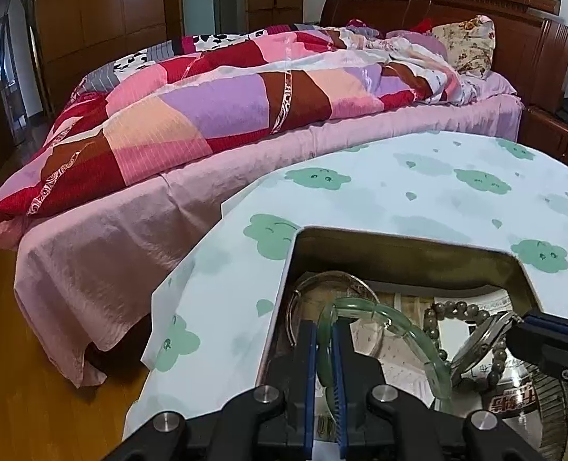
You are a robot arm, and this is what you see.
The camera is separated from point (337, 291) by 20.6 centimetres.
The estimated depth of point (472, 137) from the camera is 39.0 centimetres.
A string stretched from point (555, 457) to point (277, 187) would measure 30.2 centimetres.
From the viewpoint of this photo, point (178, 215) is 66.7 centimetres away.
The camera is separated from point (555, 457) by 8.2 centimetres.
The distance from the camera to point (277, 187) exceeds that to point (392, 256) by 11.0 centimetres.
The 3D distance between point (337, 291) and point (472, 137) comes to 34.2 centimetres.
